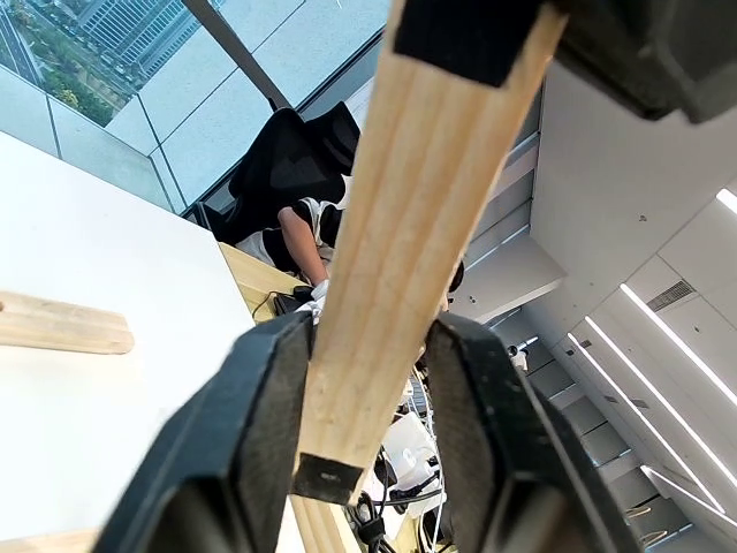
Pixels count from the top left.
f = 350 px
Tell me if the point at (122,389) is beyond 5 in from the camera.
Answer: yep
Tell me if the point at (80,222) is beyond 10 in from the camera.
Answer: yep
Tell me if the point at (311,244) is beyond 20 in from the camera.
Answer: yep
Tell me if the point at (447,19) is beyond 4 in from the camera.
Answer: nope
